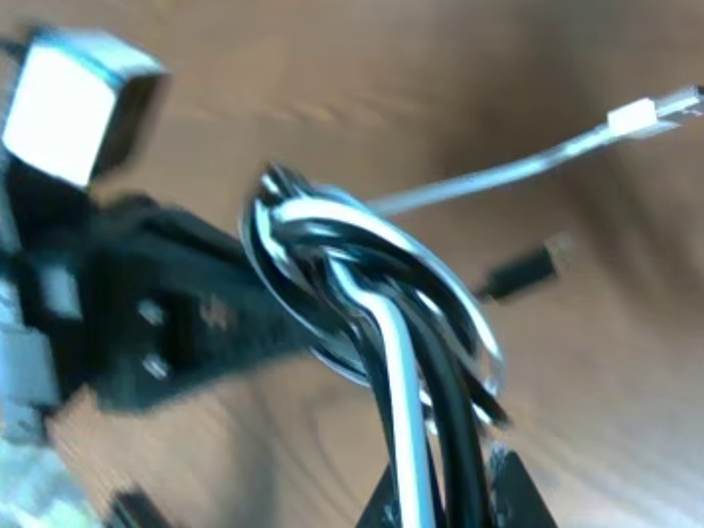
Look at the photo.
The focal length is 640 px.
closer one? the spot at pixel (370,414) / the spot at pixel (234,258) Answer: the spot at pixel (234,258)
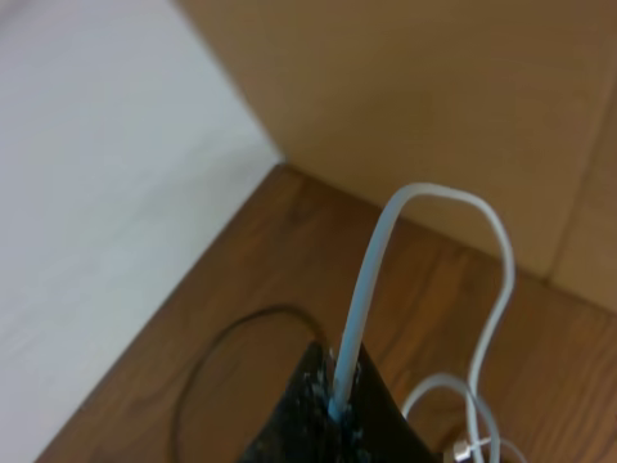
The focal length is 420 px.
closer one? the spot at pixel (140,144) / the spot at pixel (190,237) Answer: the spot at pixel (140,144)
